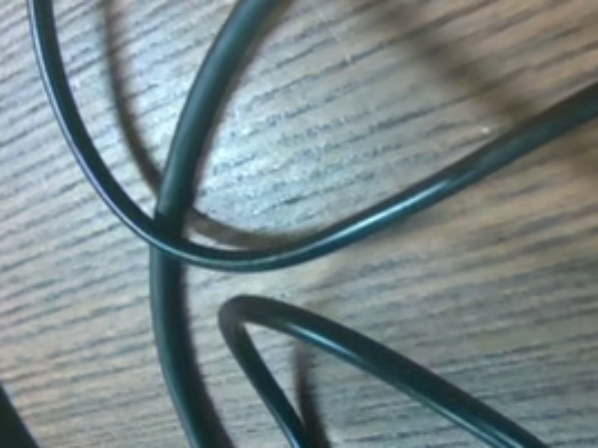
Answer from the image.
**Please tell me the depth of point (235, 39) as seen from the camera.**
11.1 cm.

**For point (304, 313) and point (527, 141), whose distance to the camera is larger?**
Point (304, 313).

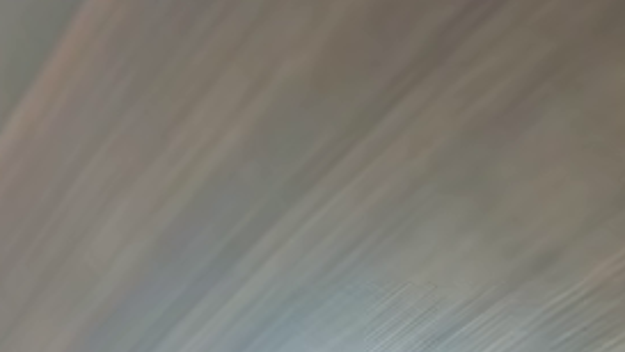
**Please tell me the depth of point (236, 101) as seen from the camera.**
40.9 cm.

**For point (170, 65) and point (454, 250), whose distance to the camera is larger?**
Point (170, 65).

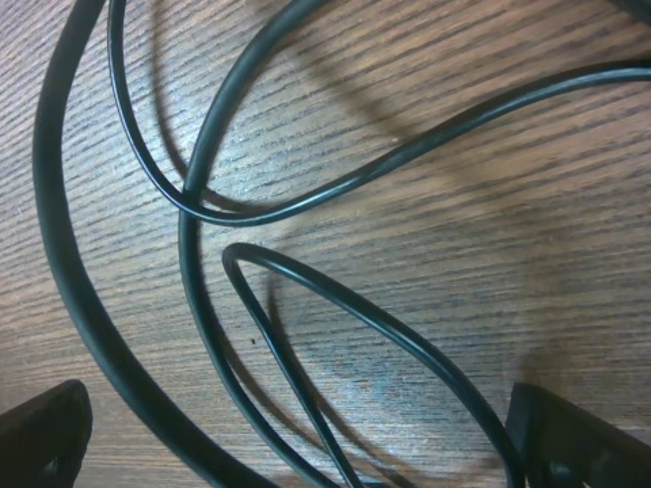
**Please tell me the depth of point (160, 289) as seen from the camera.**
13.3 cm.

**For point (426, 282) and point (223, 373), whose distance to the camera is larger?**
Point (223, 373).

